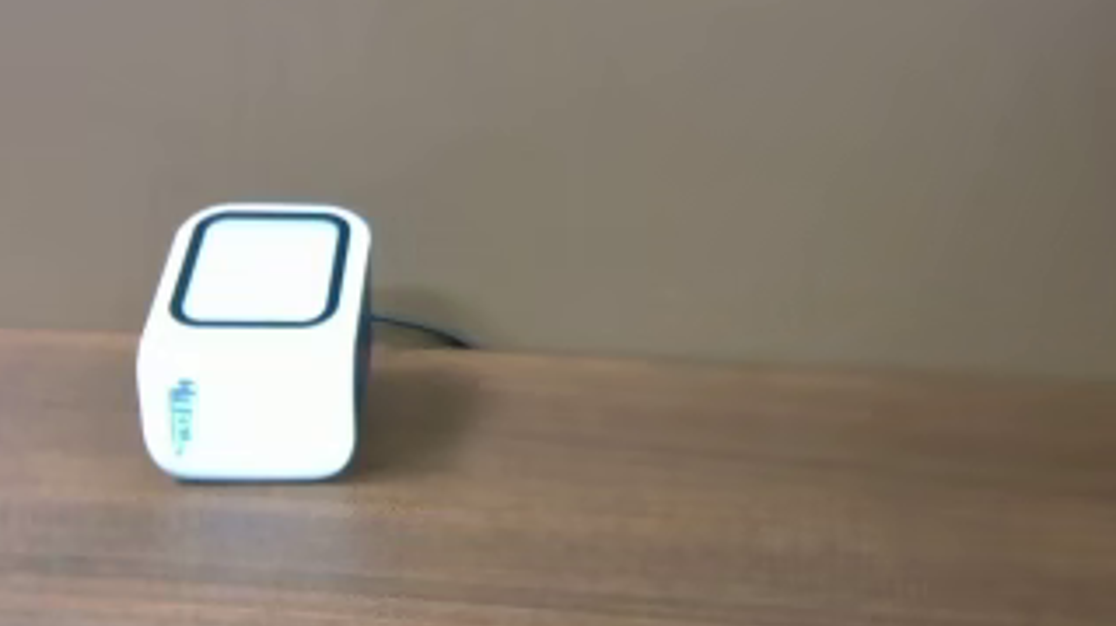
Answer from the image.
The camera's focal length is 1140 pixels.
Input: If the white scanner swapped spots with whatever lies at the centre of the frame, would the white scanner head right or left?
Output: right
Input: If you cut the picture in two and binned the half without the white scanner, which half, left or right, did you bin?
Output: right
